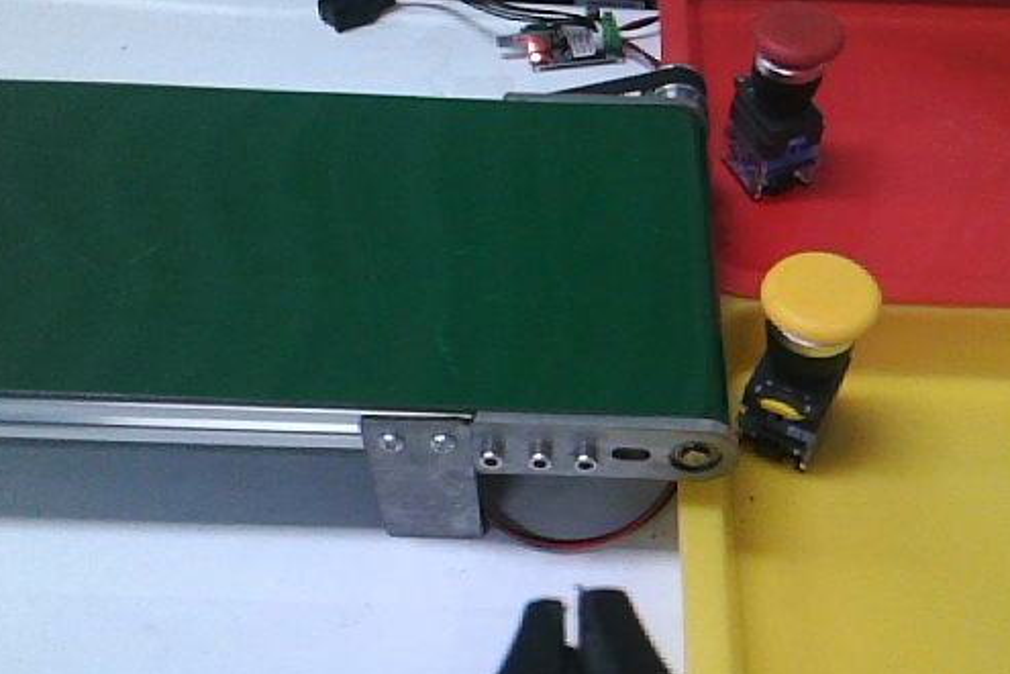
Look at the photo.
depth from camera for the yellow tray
approx. 33.4 cm
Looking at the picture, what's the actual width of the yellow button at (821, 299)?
approx. 3.7 cm
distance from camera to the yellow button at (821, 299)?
approx. 31.8 cm
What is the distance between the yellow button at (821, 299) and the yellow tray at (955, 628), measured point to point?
approx. 11.9 cm
